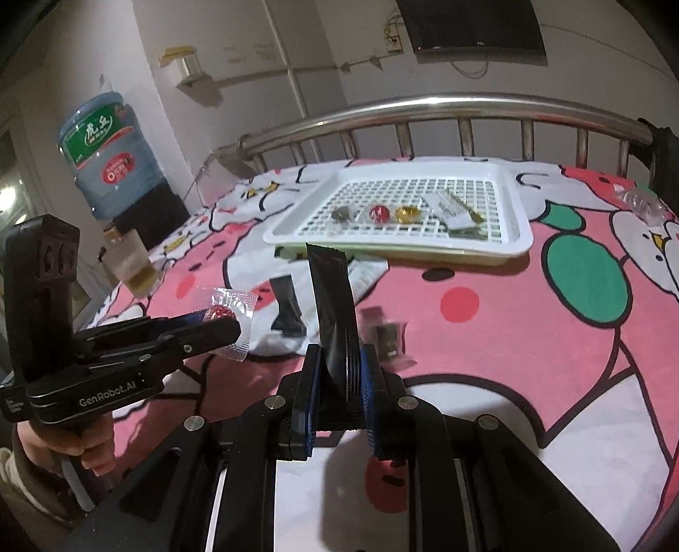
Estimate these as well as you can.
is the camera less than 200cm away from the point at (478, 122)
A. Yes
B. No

A

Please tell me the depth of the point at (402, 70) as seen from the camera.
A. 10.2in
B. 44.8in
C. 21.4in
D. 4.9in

B

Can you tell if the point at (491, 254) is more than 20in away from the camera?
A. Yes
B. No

B

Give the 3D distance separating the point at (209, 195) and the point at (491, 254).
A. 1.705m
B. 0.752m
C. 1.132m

B

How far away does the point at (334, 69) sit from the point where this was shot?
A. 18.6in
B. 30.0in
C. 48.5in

C

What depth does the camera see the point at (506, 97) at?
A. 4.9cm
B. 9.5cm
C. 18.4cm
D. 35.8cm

D

